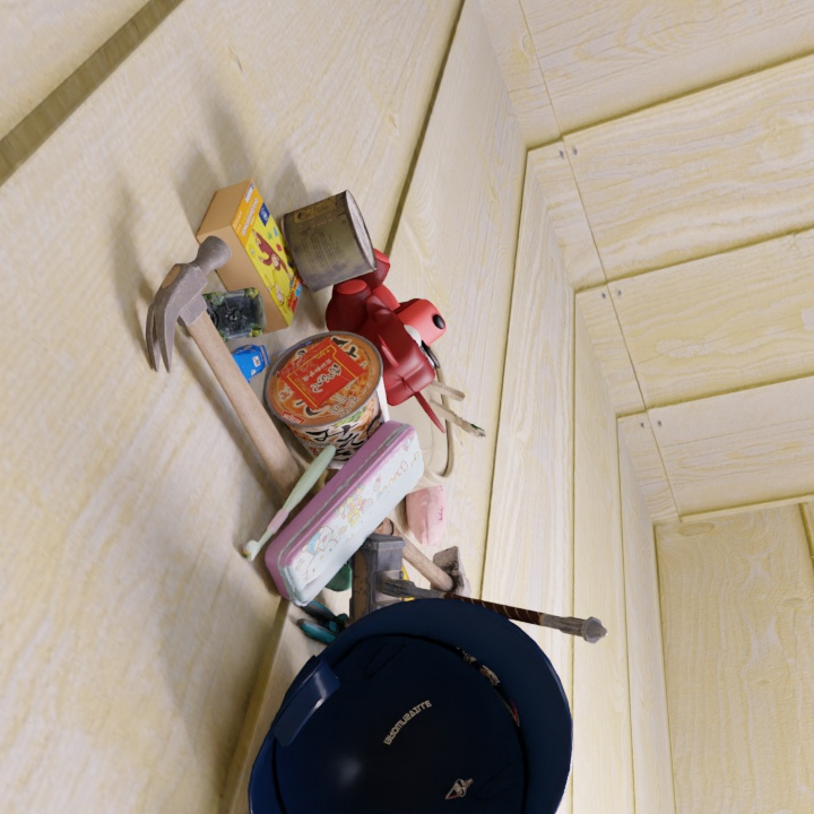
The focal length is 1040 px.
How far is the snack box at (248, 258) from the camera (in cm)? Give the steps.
Edges: (215, 192), (289, 325)
True size across the view ≈ 15.4 cm
Size in the image = √((289 − 215)² + (325 − 192)²) = 152 px
Depth = focal length × true size ÷ size in the image = 1040 × 15.4 ÷ 152 = 105.4 cm
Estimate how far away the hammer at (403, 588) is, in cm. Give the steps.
Edges: (353, 595), (601, 622)
True size across the view ≈ 22.8 cm
Size in the image = √((601 − 353)² + (622 − 595)²) = 249 px
Depth = focal length × true size ÷ size in the image = 1040 × 22.8 ÷ 249 = 95.2 cm
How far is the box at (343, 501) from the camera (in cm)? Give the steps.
Edges: (415, 432), (276, 588)
True size across the view ≈ 20.6 cm
Size in the image = √((415 − 276)² + (588 − 432)²) = 209 px
Depth = focal length × true size ÷ size in the image = 1040 × 20.6 ÷ 209 = 102.5 cm
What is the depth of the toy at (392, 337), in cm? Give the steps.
Edges: (332, 290), (444, 428)
True size across the view ≈ 20.0 cm
Size in the image = √((444 − 332)² + (428 − 290)²) = 178 px
Depth = focal length × true size ÷ size in the image = 1040 × 20.0 ÷ 178 = 116.9 cm
